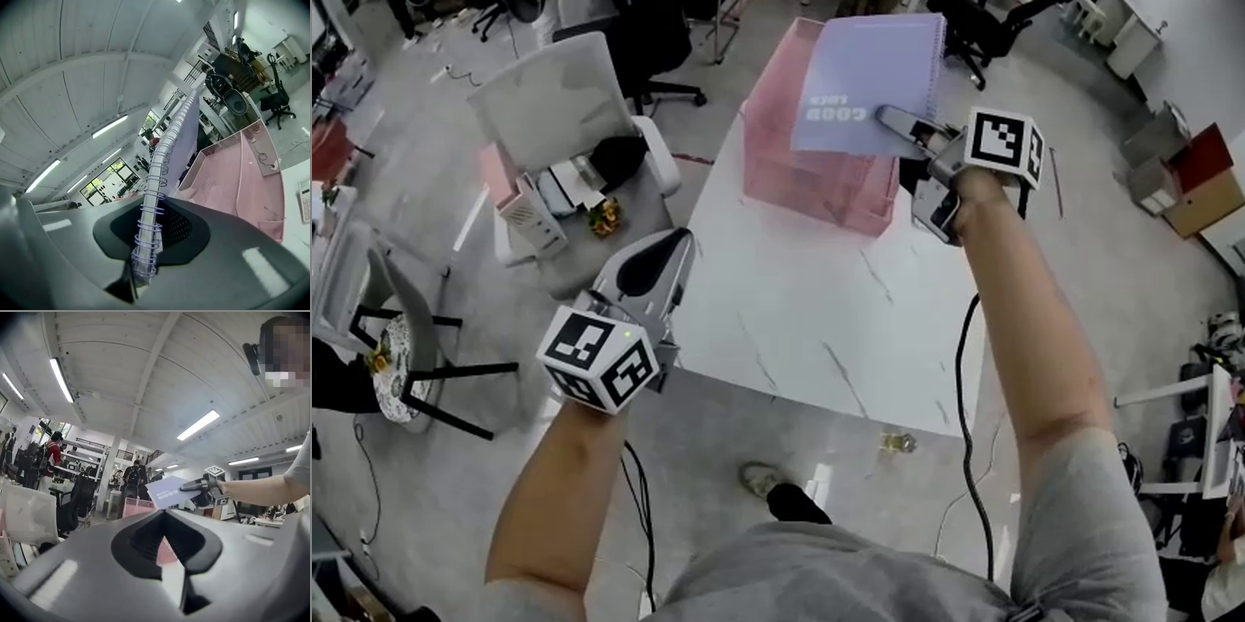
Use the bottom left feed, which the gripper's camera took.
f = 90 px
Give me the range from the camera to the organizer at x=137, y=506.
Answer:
65 centimeters
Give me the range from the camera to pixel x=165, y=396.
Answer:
158 centimeters
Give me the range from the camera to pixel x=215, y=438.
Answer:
248 centimeters
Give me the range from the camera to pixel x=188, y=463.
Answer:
462 centimeters
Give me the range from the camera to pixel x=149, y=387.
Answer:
143 centimeters
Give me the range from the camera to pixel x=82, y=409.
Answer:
222 centimeters
